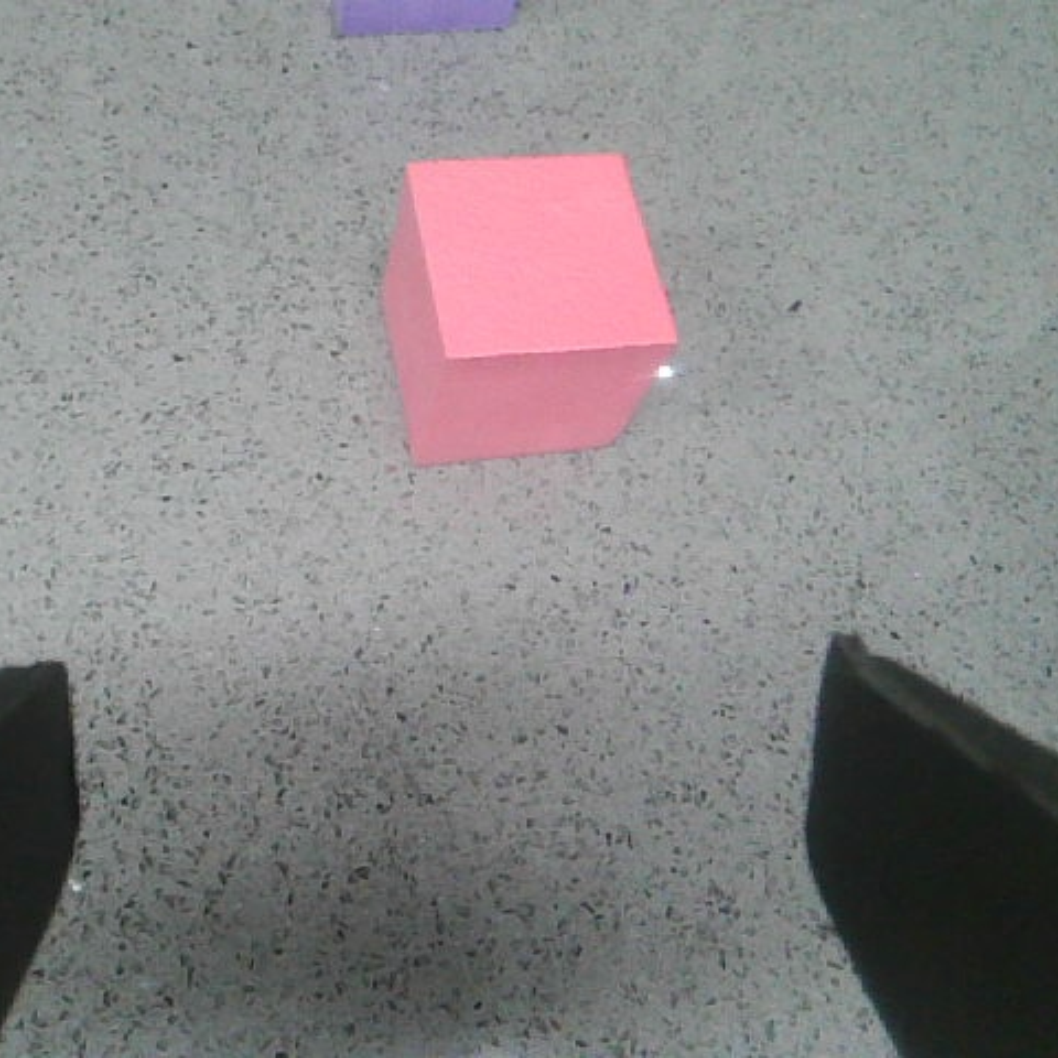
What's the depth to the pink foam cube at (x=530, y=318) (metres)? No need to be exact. Approximately 0.26 m.
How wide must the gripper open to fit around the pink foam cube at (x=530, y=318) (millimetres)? About 77 mm, judging by the image.
